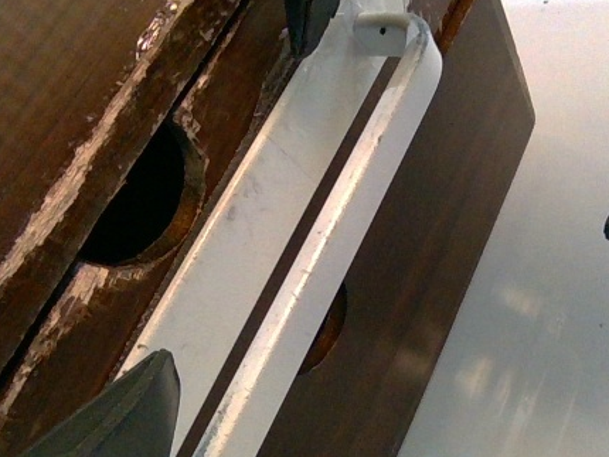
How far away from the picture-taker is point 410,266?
23.8 cm

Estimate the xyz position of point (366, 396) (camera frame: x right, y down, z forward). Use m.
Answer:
(0.026, 0.070, 0.230)

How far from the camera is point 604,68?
0.33m

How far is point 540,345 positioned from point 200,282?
0.19 meters

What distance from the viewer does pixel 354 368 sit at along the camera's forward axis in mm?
218

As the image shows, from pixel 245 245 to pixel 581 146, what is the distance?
23.8cm

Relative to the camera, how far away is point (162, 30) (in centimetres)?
13.9

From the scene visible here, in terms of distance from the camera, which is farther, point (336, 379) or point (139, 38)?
point (336, 379)

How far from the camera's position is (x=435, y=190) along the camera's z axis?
0.24m

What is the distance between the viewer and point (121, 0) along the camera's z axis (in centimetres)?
14.8

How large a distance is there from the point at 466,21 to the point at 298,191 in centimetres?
12.5

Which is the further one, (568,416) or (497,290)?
(497,290)

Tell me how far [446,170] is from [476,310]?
87 mm

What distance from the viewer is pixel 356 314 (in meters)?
0.21

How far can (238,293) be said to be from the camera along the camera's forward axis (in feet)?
0.50

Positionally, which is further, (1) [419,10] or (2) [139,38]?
(1) [419,10]

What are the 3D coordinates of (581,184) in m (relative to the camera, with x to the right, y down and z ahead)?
(0.151, -0.024, 0.298)

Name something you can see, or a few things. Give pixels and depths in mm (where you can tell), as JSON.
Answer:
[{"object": "drawer", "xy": [238, 111], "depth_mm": 156}, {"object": "wooden box", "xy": [20, 77], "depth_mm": 147}, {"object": "long white bar handle", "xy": [275, 275]}, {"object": "half-round notch", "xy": [142, 194]}]
